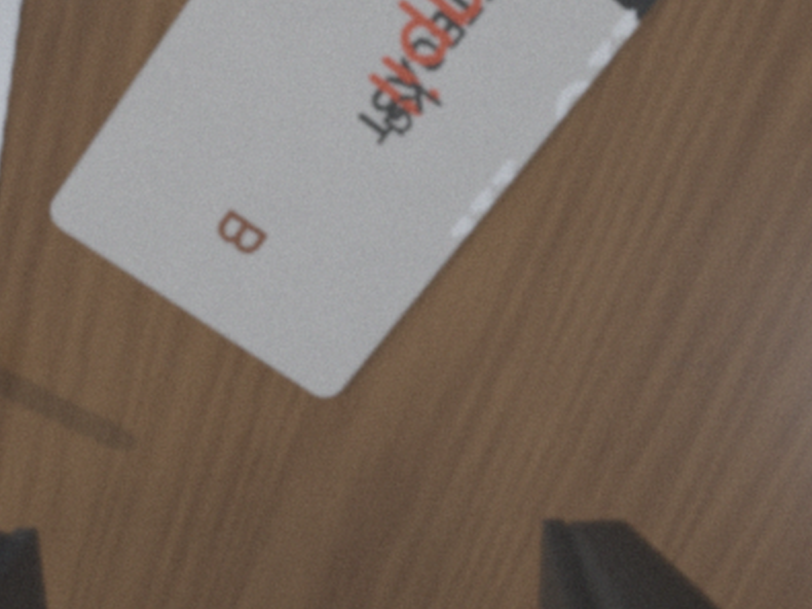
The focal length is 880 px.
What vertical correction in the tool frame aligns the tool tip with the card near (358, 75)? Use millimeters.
40 mm up
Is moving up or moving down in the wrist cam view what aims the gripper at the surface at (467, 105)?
Up
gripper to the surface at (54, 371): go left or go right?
Left
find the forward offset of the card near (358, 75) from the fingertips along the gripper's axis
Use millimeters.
About 62 mm
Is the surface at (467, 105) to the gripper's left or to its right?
Right
